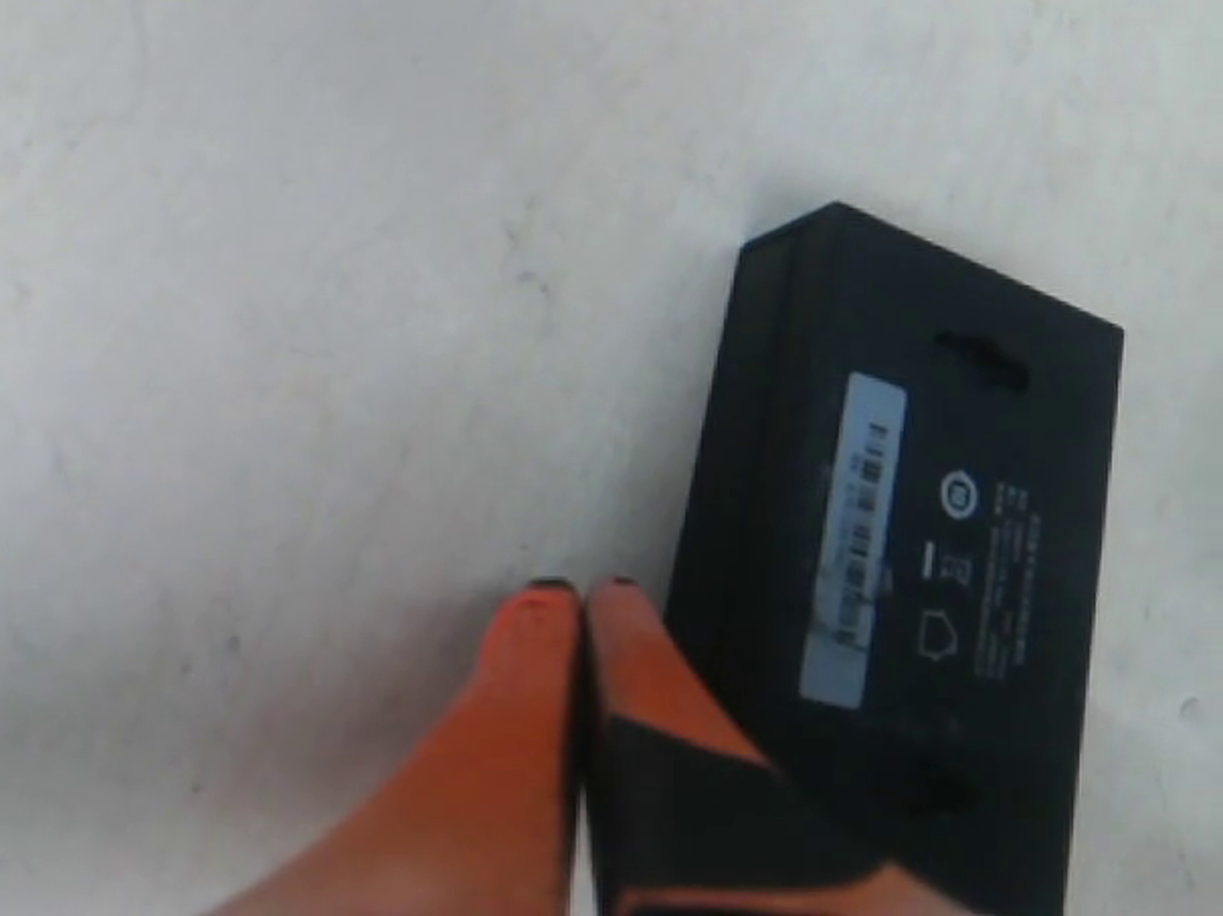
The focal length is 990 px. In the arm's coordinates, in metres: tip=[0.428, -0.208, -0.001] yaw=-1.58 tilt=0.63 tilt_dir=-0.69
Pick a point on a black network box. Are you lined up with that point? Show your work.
Black network box: pixel (884, 591)
Where the gripper would land if lowered vertically: (555, 641)
Offset right in the picture ≈ 0.033 m
Offset up in the picture ≈ 0.007 m
Picture right, in the arm's axes = (cos(yaw), sin(yaw)) = (cos(-1.58), sin(-1.58)) = (-0.009, -1.000)
Picture up, in the arm's axes = (-sin(yaw), cos(yaw)) = (1.000, -0.009)
Move = offset right × picture right + offset up × picture up = 0.033 × (-0.009, -1.000) + 0.007 × (1.000, -0.009) = (0.007, -0.033) m
New position = tip + move = (0.428, -0.208) + (0.007, -0.033) = (0.435, -0.241) m
Distance to move = √(0.007² + (-0.033)²) = 0.034 m
Lined up (within 0.02 m)? 0.034 ≥ 0.02, so no
